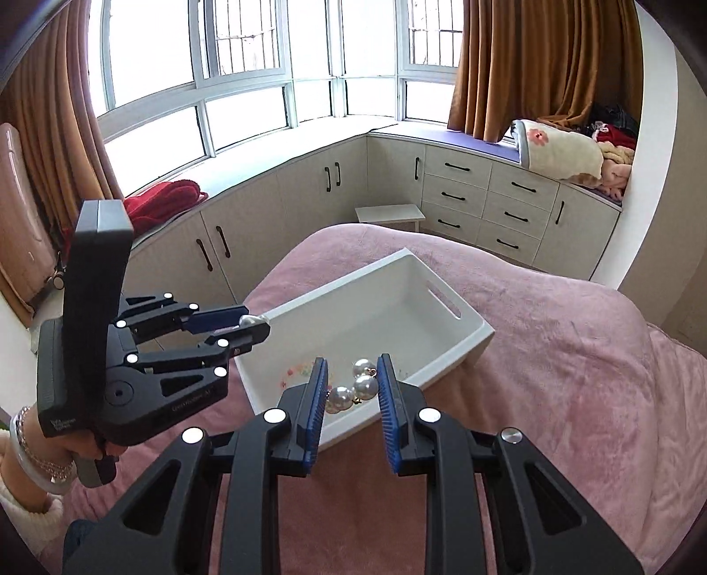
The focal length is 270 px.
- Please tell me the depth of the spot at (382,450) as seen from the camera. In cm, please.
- About 30.0 centimetres.
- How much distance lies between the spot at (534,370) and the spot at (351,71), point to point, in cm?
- approx 232.1 centimetres
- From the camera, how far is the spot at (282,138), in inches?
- It's about 53.0 inches away.
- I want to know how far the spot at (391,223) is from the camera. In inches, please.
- Approximately 56.3 inches.
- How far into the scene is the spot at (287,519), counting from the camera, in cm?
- Approximately 23.8 centimetres.
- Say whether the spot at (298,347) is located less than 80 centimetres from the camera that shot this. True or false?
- True
